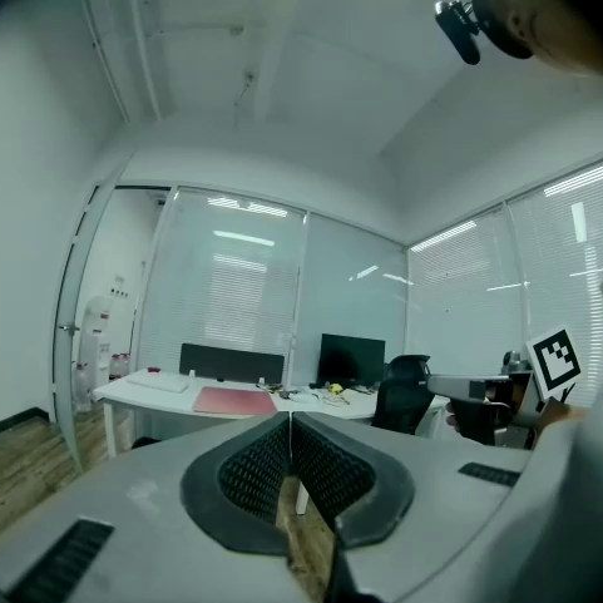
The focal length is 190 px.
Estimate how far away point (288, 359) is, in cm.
151.2
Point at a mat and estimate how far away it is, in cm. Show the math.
Location: (237, 401)
Edges: (197, 399), (274, 405)
Apparent span = sqrt((274 - 197)^2 + (405 - 399)^2) = 77 px
Physical span: about 42.3 cm
Depth = focal length * physical span / apparent span = 190 * 42.3 / 77 = 104.4 cm
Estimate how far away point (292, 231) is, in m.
1.596
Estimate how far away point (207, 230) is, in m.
1.415
